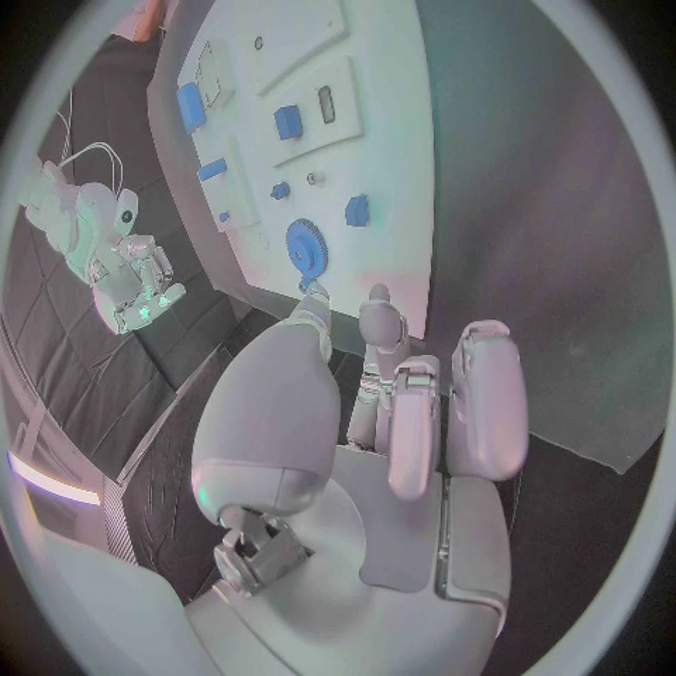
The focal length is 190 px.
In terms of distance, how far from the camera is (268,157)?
0.548ft

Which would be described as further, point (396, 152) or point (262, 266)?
point (262, 266)

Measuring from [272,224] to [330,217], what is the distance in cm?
10.7

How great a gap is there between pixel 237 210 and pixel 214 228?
0.198 metres

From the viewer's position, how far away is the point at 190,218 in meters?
0.434

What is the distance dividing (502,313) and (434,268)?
7.1 centimetres

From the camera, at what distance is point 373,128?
0.107 m

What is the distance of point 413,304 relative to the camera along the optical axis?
0.610 feet

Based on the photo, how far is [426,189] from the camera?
117 mm

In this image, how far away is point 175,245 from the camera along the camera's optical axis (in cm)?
76.1

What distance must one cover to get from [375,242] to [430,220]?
57 millimetres

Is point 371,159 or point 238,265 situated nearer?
point 371,159

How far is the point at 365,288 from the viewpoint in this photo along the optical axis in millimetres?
215

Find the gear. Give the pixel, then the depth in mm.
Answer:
[304,247], 204 mm

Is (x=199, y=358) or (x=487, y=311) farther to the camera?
(x=199, y=358)

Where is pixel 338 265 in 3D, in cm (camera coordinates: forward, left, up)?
(21.8, 0.3, 7.1)

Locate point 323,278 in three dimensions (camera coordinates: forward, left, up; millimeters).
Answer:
(247, 24, 66)

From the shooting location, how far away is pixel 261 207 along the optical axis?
0.759 feet
